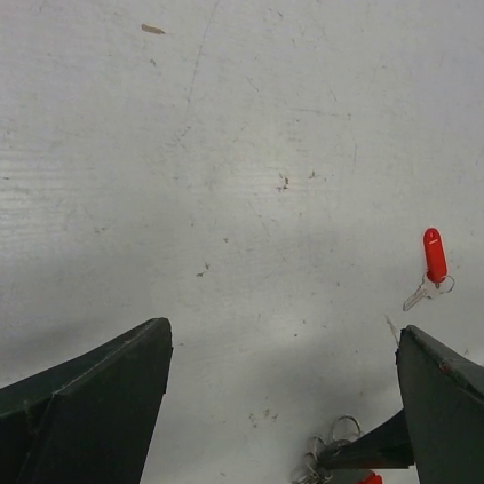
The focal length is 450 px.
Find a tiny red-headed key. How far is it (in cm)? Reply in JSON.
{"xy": [433, 240], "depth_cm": 39.1}
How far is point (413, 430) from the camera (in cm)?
12.7
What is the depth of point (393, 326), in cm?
36.7
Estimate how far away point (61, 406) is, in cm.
8.2
